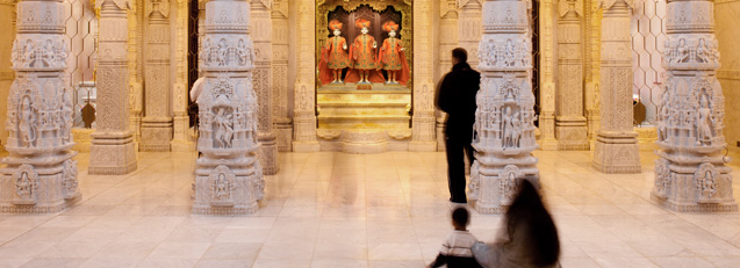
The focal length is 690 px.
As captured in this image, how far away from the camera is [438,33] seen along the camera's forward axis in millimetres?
14451

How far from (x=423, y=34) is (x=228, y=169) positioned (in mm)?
7487

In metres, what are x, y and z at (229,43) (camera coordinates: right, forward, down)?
(-1.60, 7.81, -1.03)

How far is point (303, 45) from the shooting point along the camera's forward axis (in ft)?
47.1

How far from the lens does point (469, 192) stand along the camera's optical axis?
8.31 metres

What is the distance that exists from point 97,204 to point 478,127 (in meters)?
4.74

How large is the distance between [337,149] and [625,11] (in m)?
6.21

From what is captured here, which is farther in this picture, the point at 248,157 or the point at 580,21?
the point at 580,21

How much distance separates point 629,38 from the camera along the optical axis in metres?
10.9

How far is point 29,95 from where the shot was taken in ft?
25.7

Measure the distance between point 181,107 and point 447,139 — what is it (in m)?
7.50

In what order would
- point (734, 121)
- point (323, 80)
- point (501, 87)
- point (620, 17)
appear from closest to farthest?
point (501, 87), point (620, 17), point (734, 121), point (323, 80)

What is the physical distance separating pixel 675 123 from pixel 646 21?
6929mm

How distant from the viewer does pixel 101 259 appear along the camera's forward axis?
6001 mm

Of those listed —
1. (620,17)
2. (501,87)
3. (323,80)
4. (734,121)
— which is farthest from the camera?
(323,80)

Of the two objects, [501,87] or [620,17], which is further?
[620,17]

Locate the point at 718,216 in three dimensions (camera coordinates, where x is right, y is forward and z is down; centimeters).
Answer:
(391, 775, 92)

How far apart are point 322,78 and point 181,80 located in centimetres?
360

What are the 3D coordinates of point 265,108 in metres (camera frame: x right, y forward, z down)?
(-1.61, 10.58, -0.39)

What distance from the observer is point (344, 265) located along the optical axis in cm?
588

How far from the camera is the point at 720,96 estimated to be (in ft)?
26.3

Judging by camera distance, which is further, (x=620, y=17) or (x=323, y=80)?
(x=323, y=80)

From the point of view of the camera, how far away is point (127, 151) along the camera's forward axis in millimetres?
11064
